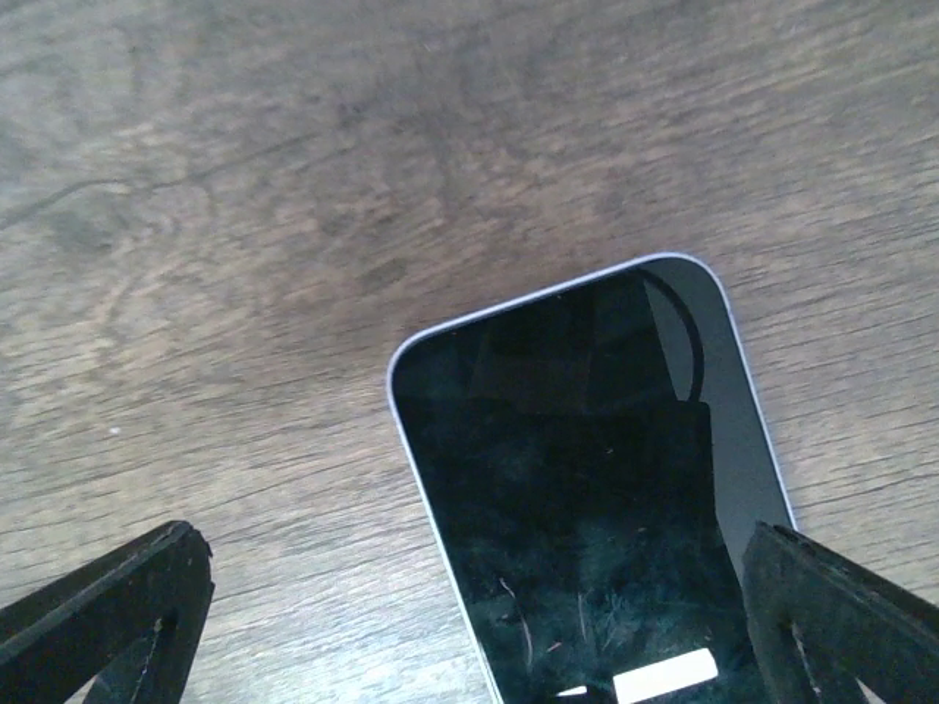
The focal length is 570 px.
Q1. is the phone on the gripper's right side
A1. Yes

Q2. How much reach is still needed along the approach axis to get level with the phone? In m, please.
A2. 0.026

